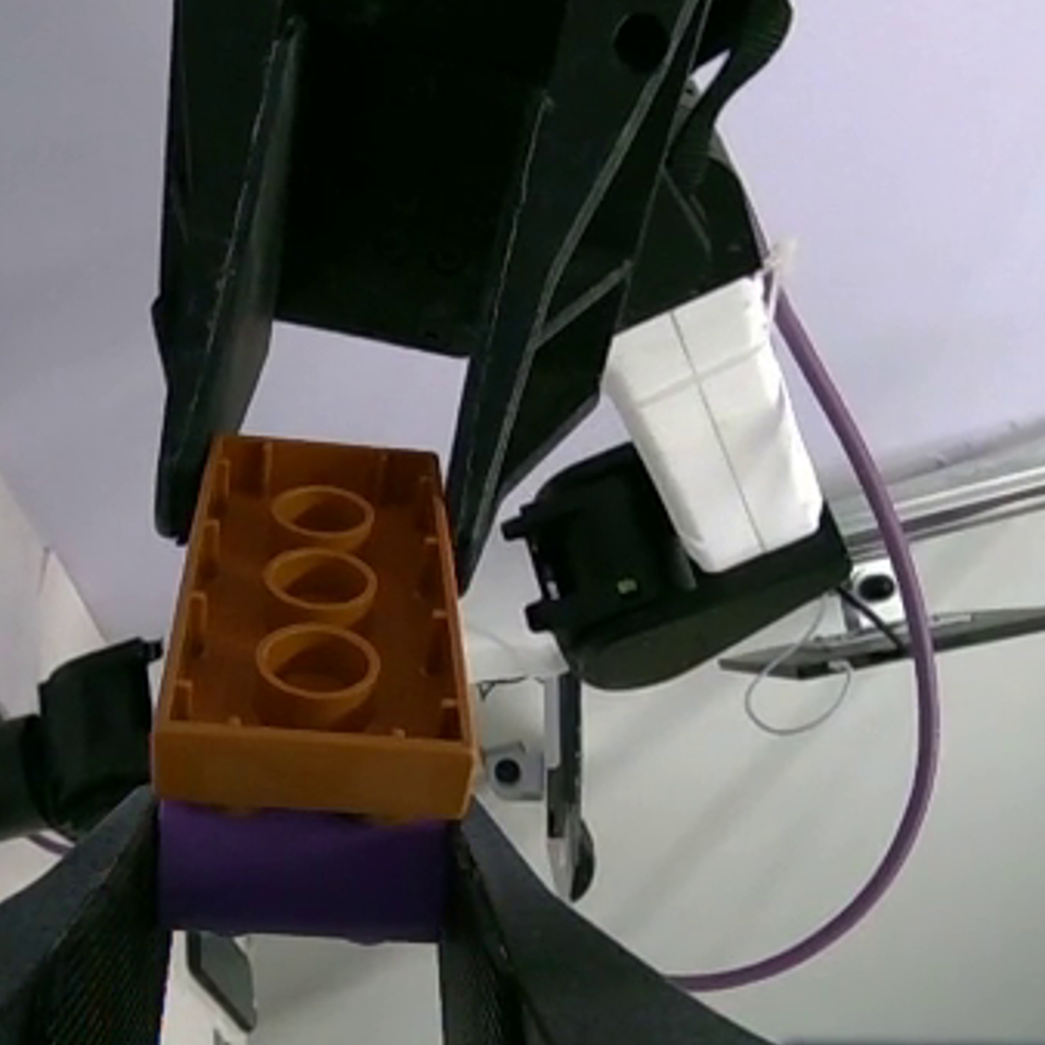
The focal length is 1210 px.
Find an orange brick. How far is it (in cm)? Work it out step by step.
Pixel: (313, 690)
Endpoints: (179, 617), (459, 641)
Size in the image = √((459 − 179)² + (641 − 617)²) = 281 px
Real size ≈ 3.2 cm
Distance from the camera = focal length × real size ÷ size in the image = 1210 × 3.2 ÷ 281 = 13.8 cm
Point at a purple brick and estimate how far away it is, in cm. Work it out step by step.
Pixel: (239, 873)
Endpoints: (298, 935), (307, 815)
Size in the image = √((307 − 298)² + (935 − 815)²) = 120 px
Real size ≈ 1.3 cm
Distance from the camera = focal length × real size ÷ size in the image = 1210 × 1.3 ÷ 120 = 13.1 cm
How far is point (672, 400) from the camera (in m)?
0.41
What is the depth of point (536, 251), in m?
0.17
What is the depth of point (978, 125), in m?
0.74
